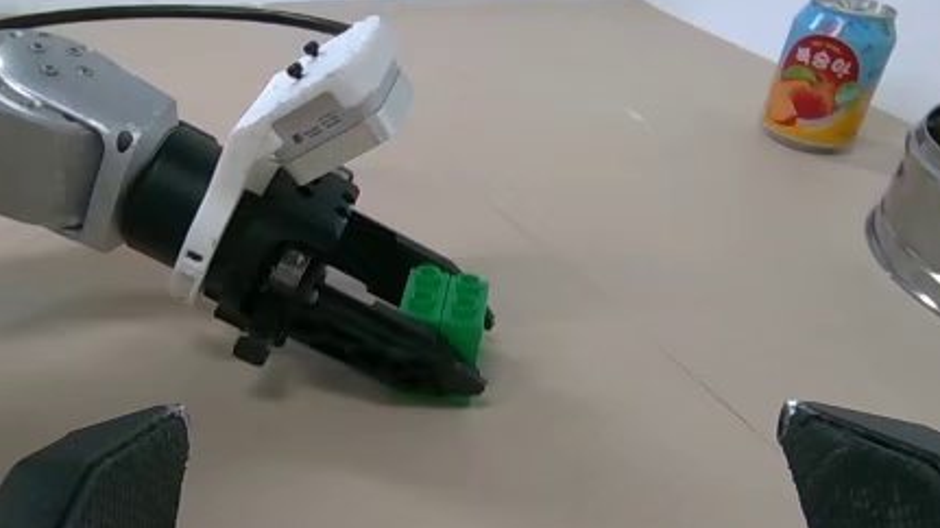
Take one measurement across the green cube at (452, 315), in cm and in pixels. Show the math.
Physical size ~ 3.1 cm
Edges: (400, 303), (485, 323)
Size in the image = sqrt((485 - 400)**2 + (323 - 303)**2) = 87 px
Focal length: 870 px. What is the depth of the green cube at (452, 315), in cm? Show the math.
Distance = focal length * physical size / size in the image = 870 * 3.1 / 87 = 31.0 cm
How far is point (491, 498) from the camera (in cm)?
27.7
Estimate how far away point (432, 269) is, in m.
0.32
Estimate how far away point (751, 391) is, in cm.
34.0
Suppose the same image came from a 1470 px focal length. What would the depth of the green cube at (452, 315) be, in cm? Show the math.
Distance = focal length * physical size / size in the image = 1470 * 3.1 / 87 = 52.4 cm
